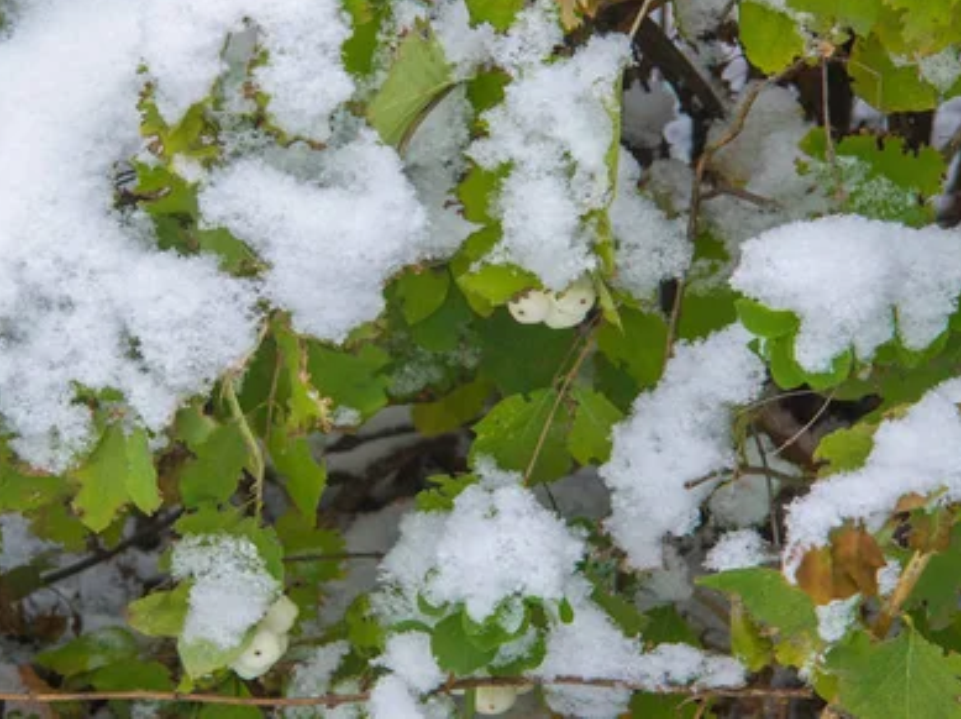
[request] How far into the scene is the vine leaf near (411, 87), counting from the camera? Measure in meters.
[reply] Maybe 0.512 meters.
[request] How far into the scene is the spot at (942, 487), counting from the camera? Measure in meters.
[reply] Maybe 0.473 meters.
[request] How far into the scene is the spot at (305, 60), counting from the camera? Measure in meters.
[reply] Maybe 0.498 meters.
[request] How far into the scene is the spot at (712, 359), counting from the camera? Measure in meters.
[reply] Maybe 0.556 meters.
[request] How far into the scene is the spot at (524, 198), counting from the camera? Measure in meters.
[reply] Maybe 0.507 meters.
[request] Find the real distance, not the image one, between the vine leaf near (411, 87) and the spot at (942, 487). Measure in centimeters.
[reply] They're about 15.6 centimeters apart.
